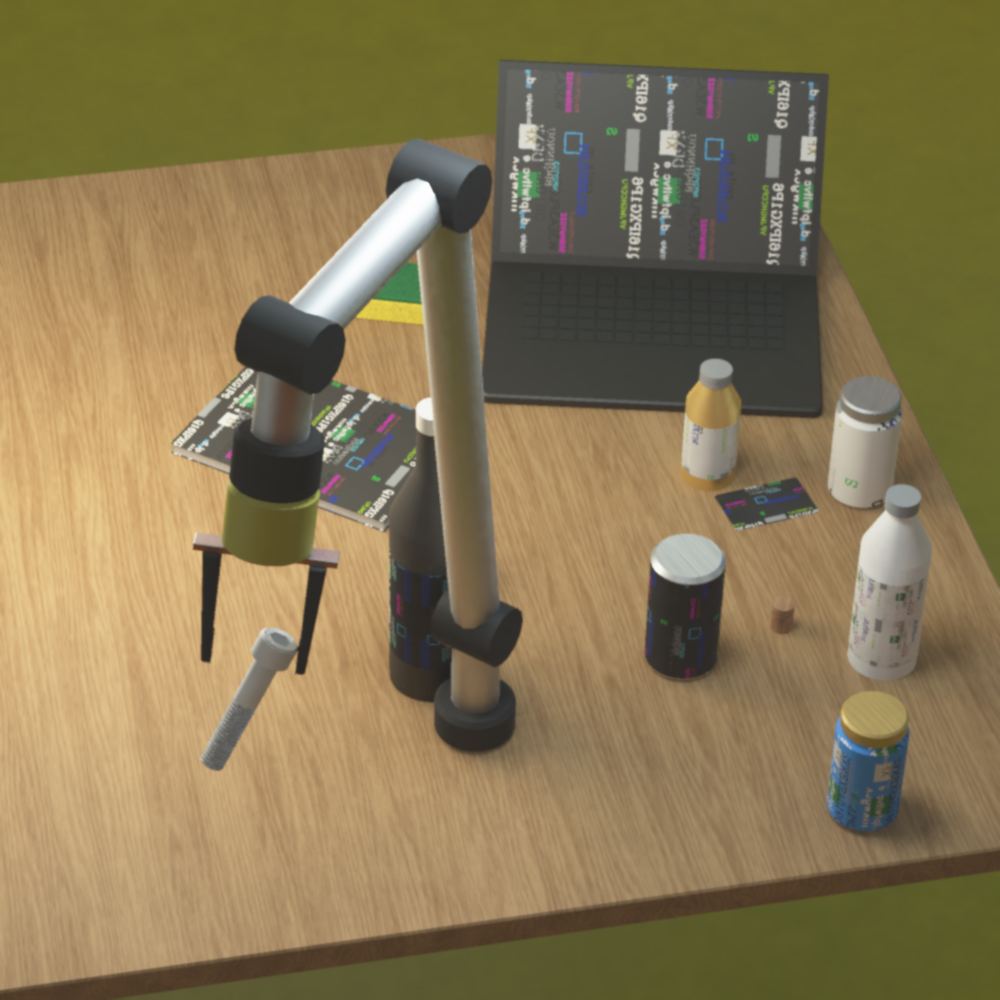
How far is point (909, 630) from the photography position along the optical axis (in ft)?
9.307

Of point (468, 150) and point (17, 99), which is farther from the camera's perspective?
point (17, 99)

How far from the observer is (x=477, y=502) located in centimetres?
260.0

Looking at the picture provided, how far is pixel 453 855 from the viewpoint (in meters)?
2.696

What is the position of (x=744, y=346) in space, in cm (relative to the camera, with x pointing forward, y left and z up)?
(321.7, -24.5, 15.4)

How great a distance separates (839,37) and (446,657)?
2709 mm

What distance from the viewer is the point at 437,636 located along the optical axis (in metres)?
2.732

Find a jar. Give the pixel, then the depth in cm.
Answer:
(865, 441), 299.0 cm

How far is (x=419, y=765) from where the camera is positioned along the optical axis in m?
2.776

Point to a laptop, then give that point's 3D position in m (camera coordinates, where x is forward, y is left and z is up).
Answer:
(655, 236), at (3.310, -0.160, 0.271)

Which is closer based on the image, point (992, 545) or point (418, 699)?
point (418, 699)

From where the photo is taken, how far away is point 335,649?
9.467ft

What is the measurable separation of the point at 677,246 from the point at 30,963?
3.641 feet

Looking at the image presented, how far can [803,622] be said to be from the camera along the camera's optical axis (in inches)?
115.20

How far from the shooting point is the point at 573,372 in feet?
10.437

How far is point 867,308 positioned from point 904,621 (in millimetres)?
1944

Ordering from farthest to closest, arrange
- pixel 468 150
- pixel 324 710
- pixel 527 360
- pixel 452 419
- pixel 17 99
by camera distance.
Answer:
pixel 17 99
pixel 468 150
pixel 527 360
pixel 324 710
pixel 452 419

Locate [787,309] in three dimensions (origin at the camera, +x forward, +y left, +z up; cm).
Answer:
(326.8, -29.2, 19.4)

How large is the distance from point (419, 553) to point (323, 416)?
42.6 centimetres
